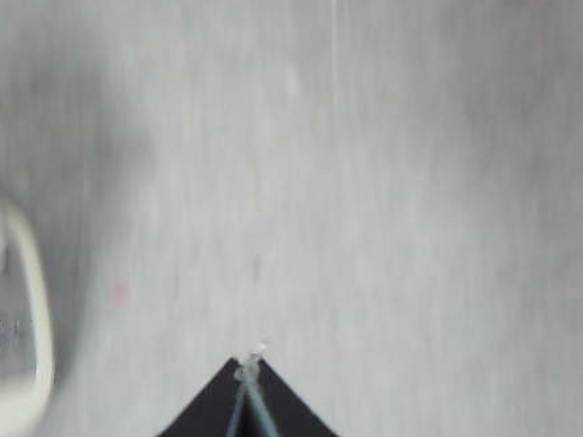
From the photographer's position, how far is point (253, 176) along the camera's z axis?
0.395 meters

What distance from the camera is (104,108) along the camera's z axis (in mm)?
404

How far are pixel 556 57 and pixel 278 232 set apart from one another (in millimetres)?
205

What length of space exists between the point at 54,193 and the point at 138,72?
0.322 ft

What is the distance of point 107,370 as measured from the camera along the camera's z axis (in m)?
0.378

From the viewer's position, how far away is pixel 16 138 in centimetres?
40.2

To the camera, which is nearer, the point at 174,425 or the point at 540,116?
the point at 174,425

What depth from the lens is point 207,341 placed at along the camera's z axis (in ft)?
1.246

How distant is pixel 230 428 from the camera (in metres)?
0.095

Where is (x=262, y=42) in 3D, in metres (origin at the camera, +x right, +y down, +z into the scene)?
(-0.019, -0.116, 0.408)

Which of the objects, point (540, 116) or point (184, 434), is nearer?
point (184, 434)

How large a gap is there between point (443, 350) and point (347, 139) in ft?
0.475

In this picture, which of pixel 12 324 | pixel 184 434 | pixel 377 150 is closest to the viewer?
pixel 184 434

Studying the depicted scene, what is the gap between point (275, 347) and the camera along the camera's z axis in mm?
378

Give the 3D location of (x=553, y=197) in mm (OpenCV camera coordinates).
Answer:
(161, -12, 387)

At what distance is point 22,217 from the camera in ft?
1.294

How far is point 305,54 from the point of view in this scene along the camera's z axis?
405 mm

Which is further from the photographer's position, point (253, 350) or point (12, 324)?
point (253, 350)

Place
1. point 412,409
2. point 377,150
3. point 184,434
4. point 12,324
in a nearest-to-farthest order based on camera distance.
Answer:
1. point 184,434
2. point 12,324
3. point 412,409
4. point 377,150

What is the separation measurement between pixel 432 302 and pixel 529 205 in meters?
0.085

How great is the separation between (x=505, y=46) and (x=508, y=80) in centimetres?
2.2

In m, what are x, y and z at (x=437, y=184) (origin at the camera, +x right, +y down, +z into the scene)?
(0.092, -0.021, 0.390)

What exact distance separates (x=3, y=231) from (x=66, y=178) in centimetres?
14.0
